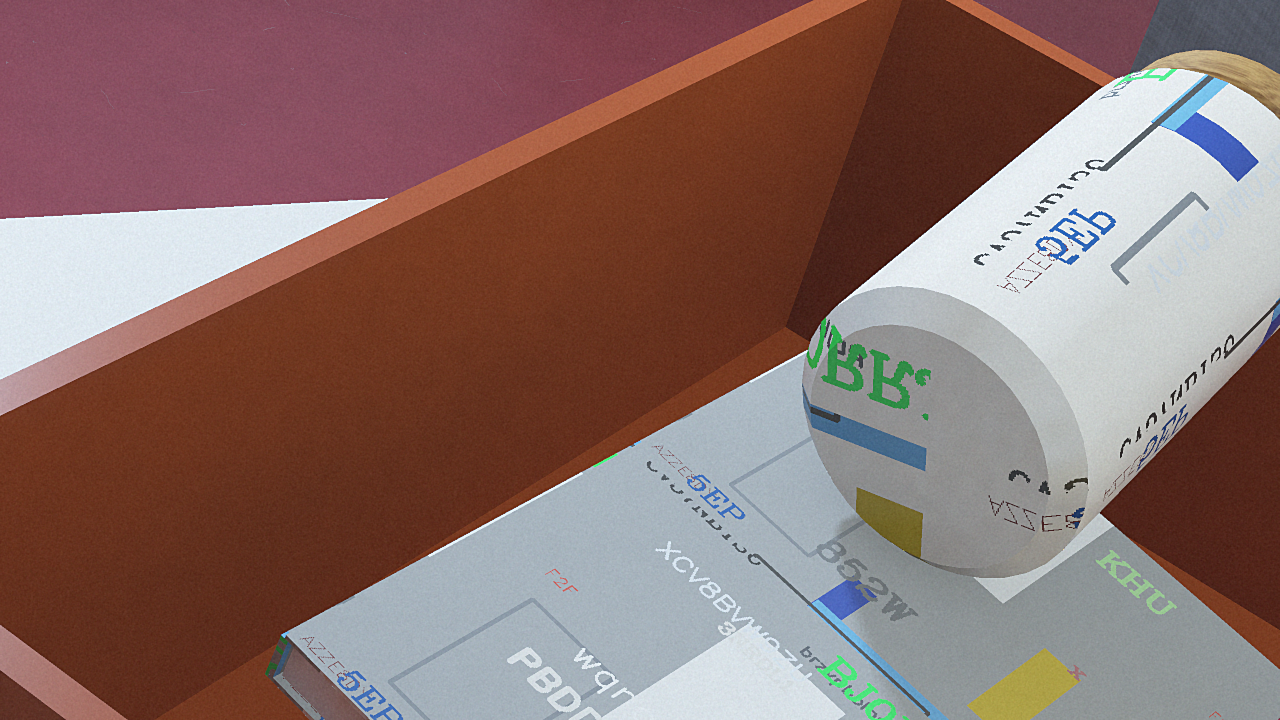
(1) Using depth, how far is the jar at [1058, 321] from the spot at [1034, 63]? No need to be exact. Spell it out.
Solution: nineteen centimetres
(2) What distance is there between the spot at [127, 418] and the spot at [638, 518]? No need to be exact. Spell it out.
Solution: eleven centimetres
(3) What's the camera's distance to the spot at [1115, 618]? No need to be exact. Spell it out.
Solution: sixty-six centimetres
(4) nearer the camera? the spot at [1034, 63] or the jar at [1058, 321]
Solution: the jar at [1058, 321]
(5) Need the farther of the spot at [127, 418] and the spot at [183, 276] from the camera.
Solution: the spot at [183, 276]
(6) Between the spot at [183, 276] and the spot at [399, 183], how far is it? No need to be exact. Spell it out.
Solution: one hundred fifty-six centimetres
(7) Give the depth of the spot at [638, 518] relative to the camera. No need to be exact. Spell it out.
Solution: sixty-three centimetres
